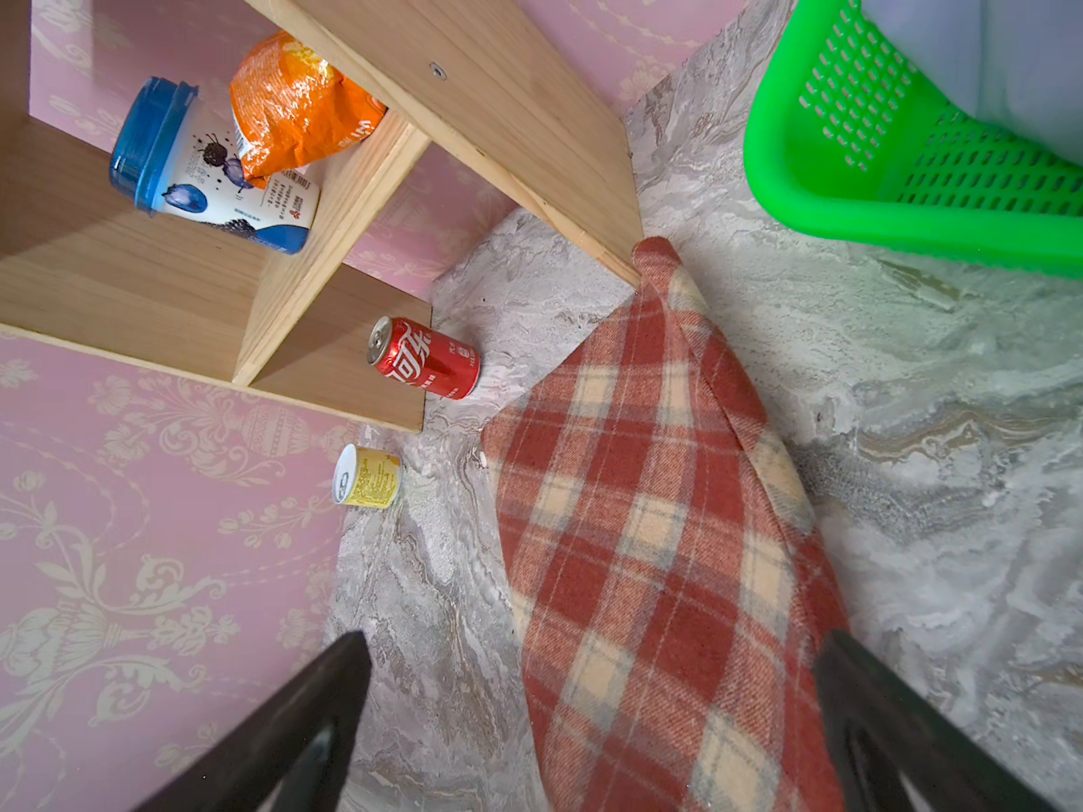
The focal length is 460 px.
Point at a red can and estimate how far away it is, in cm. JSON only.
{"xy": [415, 353], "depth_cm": 49.3}
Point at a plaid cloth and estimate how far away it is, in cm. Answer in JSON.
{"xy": [677, 601], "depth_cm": 28.9}
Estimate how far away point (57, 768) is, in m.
0.51
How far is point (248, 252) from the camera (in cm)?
53.1
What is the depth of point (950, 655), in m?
0.21
